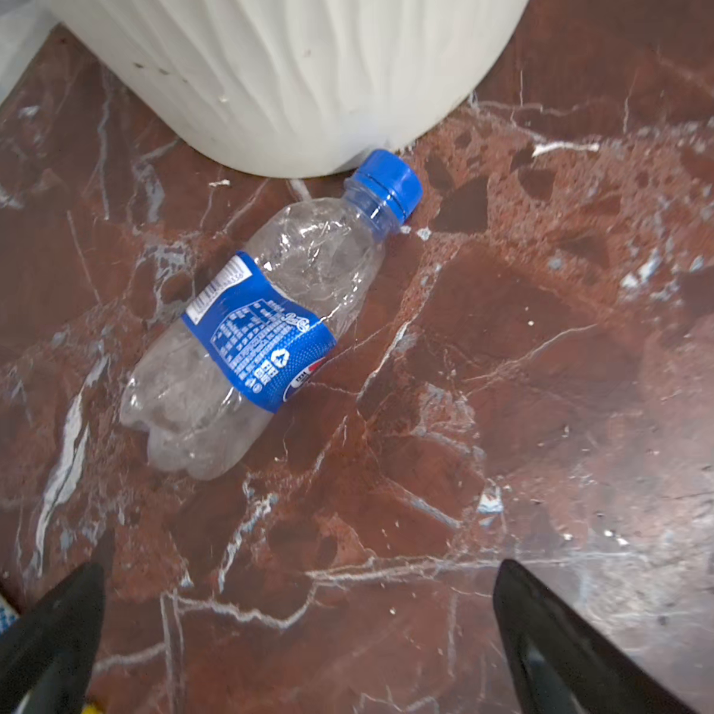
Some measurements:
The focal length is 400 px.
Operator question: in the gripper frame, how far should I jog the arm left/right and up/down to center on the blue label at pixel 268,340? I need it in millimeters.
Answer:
left: 11 mm, then up: 23 mm
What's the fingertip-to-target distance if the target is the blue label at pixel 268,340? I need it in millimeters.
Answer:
84 mm
